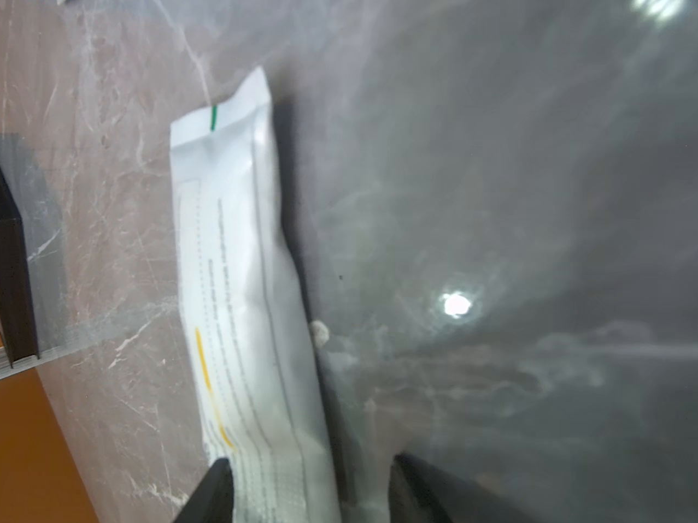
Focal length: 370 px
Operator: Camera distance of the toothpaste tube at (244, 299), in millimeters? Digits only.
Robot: 91
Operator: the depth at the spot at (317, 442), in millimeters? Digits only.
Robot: 97
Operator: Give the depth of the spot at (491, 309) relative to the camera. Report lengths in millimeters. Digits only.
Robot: 72
